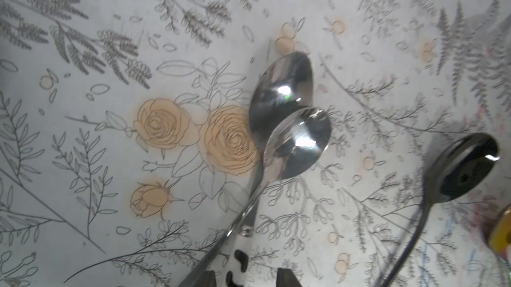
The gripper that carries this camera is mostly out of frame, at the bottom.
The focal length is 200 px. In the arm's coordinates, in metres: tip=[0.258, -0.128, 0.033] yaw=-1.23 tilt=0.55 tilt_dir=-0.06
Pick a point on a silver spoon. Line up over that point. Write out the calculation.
Silver spoon: at (464, 163)
Where the gripper would land: (238, 264)
Error right in the image ≈ 0.156 m
Error up in the image ≈ 0.053 m
Image right, in the arm's axes = (cos(yaw), sin(yaw)) = (cos(-1.23), sin(-1.23)) = (0.334, -0.942)
Image up, in the arm's axes = (-sin(yaw), cos(yaw)) = (0.942, 0.334)
Move = error right * image right + error up * image up = 0.156 * (0.334, -0.942) + 0.053 * (0.942, 0.334) = (0.102, -0.129) m
Target = tip + move = (0.258, -0.128) + (0.102, -0.129) = (0.360, -0.257) m
Distance to move = sqrt(0.102^2 + (-0.129)^2) = 0.164 m
Already lined up (within 0.02 m)? 0.164 >= 0.02, so no
